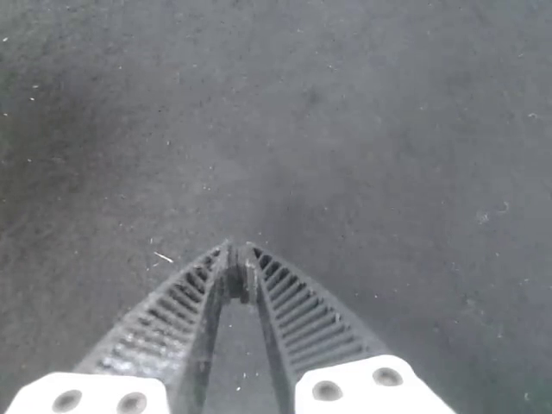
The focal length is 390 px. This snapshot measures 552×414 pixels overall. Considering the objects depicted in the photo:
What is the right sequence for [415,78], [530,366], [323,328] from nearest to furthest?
[323,328] → [530,366] → [415,78]

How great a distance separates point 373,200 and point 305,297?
72 millimetres

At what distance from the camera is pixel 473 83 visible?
174 mm

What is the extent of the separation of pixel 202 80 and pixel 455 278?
5.40 inches

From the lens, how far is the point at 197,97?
0.577 ft

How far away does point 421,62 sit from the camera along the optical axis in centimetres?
17.6

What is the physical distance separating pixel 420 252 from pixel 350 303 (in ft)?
0.117

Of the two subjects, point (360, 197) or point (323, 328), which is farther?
point (360, 197)

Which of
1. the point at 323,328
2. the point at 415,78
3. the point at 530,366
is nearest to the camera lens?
the point at 323,328

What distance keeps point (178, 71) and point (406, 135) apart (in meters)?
0.106

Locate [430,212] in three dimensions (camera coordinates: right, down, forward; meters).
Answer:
(0.067, 0.005, 0.164)

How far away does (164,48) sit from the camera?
7.12 inches

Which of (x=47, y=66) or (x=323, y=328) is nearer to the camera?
(x=323, y=328)

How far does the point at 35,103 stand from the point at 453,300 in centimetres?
19.8

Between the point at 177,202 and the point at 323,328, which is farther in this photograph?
the point at 177,202

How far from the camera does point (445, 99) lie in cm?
17.3

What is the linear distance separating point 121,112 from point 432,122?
0.450 ft

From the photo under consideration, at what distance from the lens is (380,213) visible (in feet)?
0.539

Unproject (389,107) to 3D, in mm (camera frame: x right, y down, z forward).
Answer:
(52, -41, 173)

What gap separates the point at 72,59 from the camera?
181 millimetres

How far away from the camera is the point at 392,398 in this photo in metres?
0.073

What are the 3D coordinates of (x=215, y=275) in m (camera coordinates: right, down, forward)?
(-0.016, 0.022, 0.116)

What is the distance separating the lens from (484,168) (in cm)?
16.7
